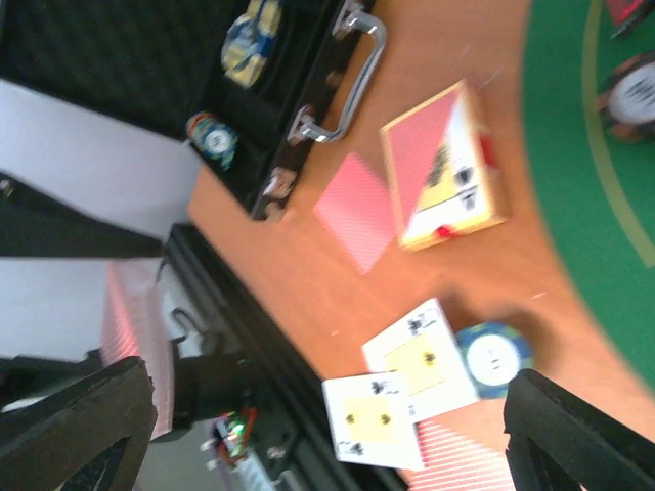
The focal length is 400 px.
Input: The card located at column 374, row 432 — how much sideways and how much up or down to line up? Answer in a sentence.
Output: Shift it 3.0 centimetres to the right and 17.8 centimetres down.
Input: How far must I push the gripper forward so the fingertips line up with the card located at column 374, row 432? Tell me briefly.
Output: 13.3 centimetres more.
